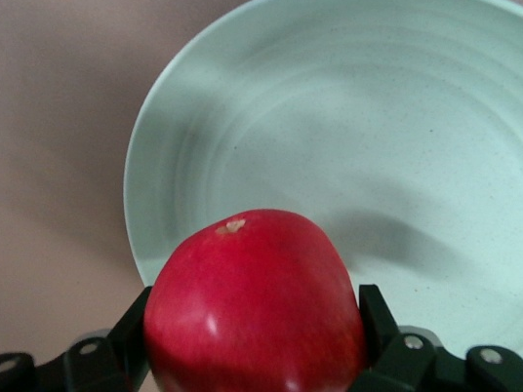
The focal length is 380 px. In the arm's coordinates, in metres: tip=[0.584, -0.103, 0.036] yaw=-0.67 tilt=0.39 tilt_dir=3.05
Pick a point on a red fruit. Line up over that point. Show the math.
Red fruit: pixel (253, 311)
Where the gripper would land: (287, 254)
Offset right in the image ≈ 0.017 m (measured parallel to the ground, though from here the point appears left of the landing spot)
Offset up in the image ≈ 0.036 m (measured parallel to the ground, though from here the point appears below the landing spot)
Image right, in the arm's axes = (cos(yaw), sin(yaw)) = (cos(-0.67), sin(-0.67)) = (0.784, -0.621)
Image up, in the arm's axes = (-sin(yaw), cos(yaw)) = (0.621, 0.784)
Move = offset right * image right + offset up * image up = 0.017 * (0.784, -0.621) + 0.036 * (0.621, 0.784) = (0.036, 0.018) m
Goal = tip + move = (0.584, -0.103) + (0.036, 0.018) = (0.620, -0.085) m
Distance to move = sqrt(0.036^2 + 0.018^2) = 0.040 m
Already lined up (within 0.02 m)? 0.040 >= 0.02, so no
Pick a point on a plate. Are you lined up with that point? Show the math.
Plate: pixel (414, 113)
Where the gripper would land: (287, 254)
Offset right in the image ≈ 0.055 m
Offset up in the image ≈ 0.078 m
Image right, in the arm's axes = (cos(yaw), sin(yaw)) = (cos(-0.67), sin(-0.67)) = (0.784, -0.621)
Image up, in the arm's axes = (-sin(yaw), cos(yaw)) = (0.621, 0.784)
Move = offset right * image right + offset up * image up = 0.055 * (0.784, -0.621) + 0.078 * (0.621, 0.784) = (0.092, 0.027) m
Goal = tip + move = (0.584, -0.103) + (0.092, 0.027) = (0.676, -0.076) m
Distance to move = sqrt(0.092^2 + 0.027^2) = 0.096 m
Lined up (within 0.02 m)? 0.096 >= 0.02, so no
